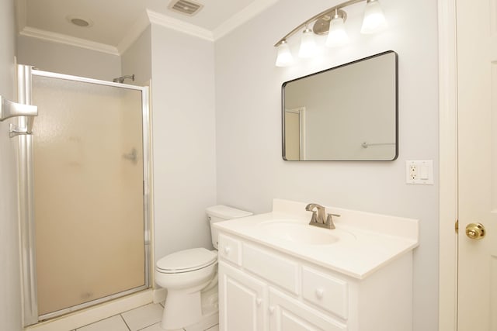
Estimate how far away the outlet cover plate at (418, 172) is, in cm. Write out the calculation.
Opposite edges: (405, 172), (433, 172)
True span ≈ 13.0 cm
Apparent span = 433 - 405 = 28 px
Focal length ≈ 260 px
Depth = focal length * true span / apparent span = 260 * 13.0 / 28 = 120.7 cm
